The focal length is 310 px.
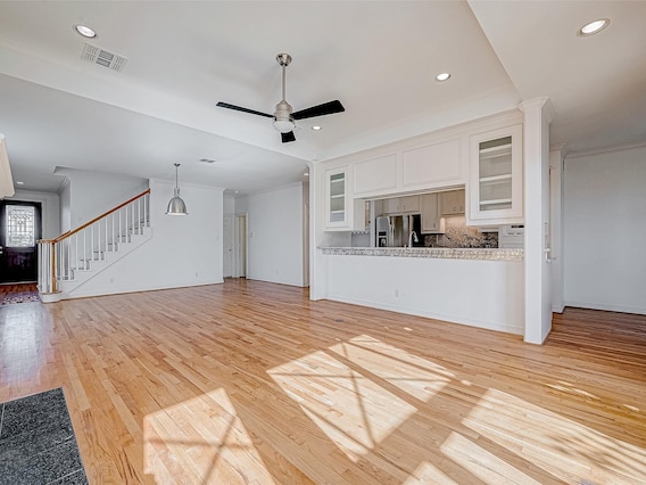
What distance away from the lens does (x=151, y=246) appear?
7.33 meters

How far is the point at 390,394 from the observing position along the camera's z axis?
7.50ft

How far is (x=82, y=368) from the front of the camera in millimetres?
2783

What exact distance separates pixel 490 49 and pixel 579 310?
4.45 meters

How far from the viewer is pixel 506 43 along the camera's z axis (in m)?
2.34

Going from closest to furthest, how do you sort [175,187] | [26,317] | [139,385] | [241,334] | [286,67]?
1. [139,385]
2. [286,67]
3. [241,334]
4. [26,317]
5. [175,187]

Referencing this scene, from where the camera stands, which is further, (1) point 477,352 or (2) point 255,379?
(1) point 477,352

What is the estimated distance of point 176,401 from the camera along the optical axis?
220 centimetres

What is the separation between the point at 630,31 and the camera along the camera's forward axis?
2206mm

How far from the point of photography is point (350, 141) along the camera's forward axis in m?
5.12

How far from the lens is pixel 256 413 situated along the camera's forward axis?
6.72 ft

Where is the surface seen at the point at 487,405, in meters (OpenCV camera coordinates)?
(1.10, 1.10, 2.11)

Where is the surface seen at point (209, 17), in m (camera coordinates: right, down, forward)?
(-0.85, -1.69, 2.35)

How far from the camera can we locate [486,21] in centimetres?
209

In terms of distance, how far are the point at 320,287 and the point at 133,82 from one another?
13.6 feet

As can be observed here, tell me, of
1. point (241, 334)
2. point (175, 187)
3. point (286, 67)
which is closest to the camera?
point (286, 67)

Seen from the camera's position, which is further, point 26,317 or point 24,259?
point 24,259

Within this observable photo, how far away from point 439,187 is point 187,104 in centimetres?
337

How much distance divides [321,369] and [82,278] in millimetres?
6054

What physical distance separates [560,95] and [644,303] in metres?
3.65

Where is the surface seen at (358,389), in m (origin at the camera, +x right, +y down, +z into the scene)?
(0.27, 1.11, 2.36)

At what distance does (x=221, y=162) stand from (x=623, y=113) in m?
5.75

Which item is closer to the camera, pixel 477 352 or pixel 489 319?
pixel 477 352
